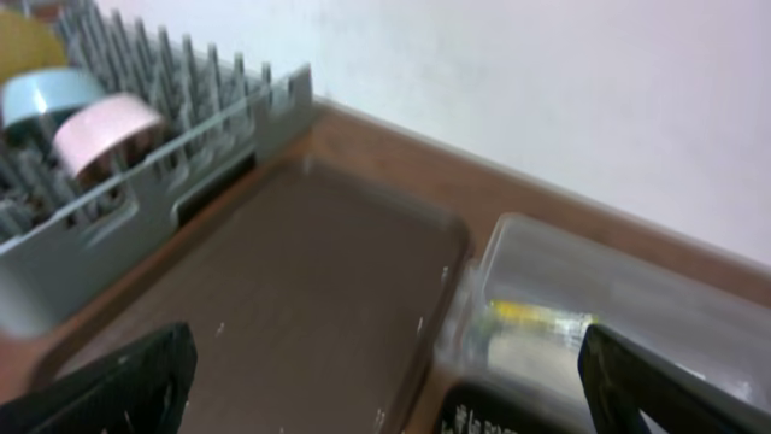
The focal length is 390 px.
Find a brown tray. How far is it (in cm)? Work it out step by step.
Position in the image: (309, 293)
Opposite edges: (172, 267), (426, 365)
Size in the image = √((426 − 172)² + (365 − 267)²) = 272 px
Real size ≈ 28.9 cm
Distance = focal length × real size ÷ size in the image = 390 × 28.9 ÷ 272 = 41.4 cm
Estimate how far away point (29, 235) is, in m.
0.316
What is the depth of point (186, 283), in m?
0.411
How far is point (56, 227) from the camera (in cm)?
33.1
